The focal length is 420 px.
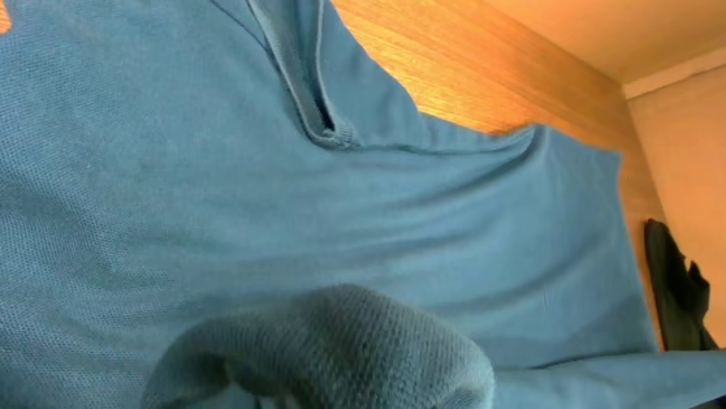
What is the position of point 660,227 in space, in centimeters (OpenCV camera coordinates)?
(45.6, 3.5, 62.8)

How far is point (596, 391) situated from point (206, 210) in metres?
0.373

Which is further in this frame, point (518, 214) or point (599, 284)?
point (599, 284)

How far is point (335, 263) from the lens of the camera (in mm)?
250

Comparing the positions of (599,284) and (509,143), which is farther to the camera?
(599,284)

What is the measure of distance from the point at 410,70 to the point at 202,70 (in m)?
0.183

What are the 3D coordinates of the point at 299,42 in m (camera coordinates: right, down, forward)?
(-0.042, -0.107, 0.283)

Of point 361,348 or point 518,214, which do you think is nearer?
point 361,348

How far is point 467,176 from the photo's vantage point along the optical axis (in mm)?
366

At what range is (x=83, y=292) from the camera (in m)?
0.169

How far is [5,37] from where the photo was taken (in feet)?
0.589

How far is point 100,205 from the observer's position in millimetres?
182

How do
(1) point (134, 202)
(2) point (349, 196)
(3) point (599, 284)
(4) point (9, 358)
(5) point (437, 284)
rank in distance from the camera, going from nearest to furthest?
(4) point (9, 358)
(1) point (134, 202)
(2) point (349, 196)
(5) point (437, 284)
(3) point (599, 284)

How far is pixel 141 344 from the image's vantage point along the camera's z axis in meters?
0.176

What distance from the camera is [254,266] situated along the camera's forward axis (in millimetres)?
217

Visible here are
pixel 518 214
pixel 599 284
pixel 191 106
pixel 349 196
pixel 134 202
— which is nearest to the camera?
pixel 134 202

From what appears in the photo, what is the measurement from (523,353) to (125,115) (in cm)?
32.6

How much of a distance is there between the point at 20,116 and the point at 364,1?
10.07 inches

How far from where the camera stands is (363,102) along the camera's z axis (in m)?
0.298

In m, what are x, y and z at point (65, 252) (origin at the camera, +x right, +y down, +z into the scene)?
(-0.118, 0.019, 0.170)

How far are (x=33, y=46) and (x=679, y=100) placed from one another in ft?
2.904

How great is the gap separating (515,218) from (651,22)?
16.96 inches

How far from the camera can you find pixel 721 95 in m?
0.678
